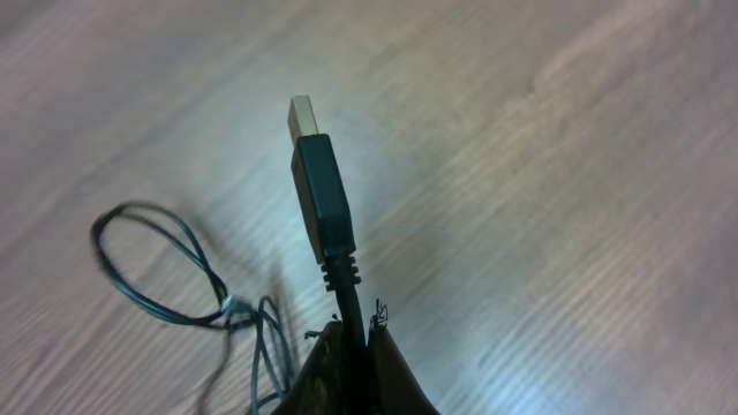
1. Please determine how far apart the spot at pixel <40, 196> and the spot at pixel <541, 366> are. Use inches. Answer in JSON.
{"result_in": 20.0}
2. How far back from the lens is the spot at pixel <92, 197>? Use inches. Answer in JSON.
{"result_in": 14.0}
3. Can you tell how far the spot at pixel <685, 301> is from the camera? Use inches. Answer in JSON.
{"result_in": 14.6}
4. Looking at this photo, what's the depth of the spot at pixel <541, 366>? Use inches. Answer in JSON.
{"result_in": 14.3}
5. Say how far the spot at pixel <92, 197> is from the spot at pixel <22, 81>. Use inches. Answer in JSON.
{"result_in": 5.3}
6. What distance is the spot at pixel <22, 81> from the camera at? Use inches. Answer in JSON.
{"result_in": 14.2}
